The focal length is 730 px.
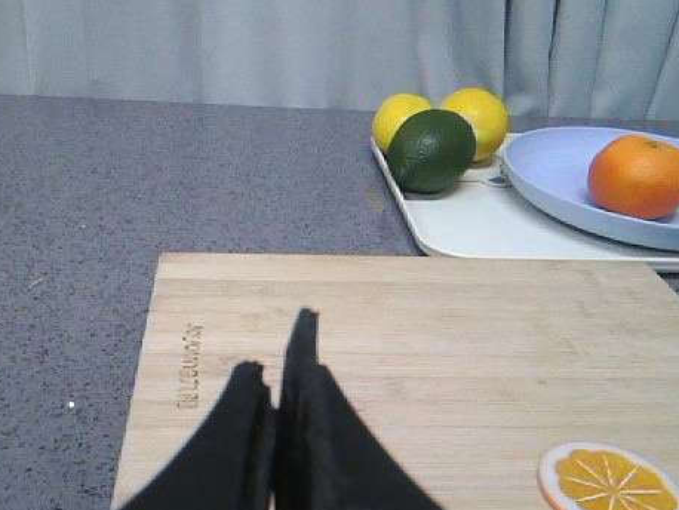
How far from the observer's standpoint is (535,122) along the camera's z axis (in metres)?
0.851

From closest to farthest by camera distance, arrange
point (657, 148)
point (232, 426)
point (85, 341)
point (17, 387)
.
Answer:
point (232, 426), point (17, 387), point (85, 341), point (657, 148)

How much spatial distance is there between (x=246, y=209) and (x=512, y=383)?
0.278 metres

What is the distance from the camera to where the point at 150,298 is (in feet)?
1.482

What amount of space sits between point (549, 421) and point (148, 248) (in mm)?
293

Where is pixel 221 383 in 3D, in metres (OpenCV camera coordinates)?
(-0.059, 0.064, 0.358)

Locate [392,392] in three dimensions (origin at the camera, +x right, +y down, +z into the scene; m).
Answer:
(0.026, 0.068, 0.365)

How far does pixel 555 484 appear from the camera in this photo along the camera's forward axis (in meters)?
0.317

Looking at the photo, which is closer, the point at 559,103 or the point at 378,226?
the point at 378,226

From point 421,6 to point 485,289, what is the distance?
1.454 ft

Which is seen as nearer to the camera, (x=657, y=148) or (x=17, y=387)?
(x=17, y=387)

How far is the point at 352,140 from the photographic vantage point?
74.9 cm

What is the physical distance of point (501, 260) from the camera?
50.2 cm

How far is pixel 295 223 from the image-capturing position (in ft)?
1.860

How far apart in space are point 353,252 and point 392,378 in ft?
0.553

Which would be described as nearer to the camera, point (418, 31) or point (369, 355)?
point (369, 355)

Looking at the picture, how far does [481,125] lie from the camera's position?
26.20 inches

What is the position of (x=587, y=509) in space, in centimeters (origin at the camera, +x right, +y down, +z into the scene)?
(10.1, 10.3, 30.7)

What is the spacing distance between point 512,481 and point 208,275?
21.9 centimetres

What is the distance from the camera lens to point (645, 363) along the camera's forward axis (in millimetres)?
407

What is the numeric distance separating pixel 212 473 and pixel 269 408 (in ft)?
0.114

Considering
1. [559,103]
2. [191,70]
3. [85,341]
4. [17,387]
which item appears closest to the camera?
[17,387]

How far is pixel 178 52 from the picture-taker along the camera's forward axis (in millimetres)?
786
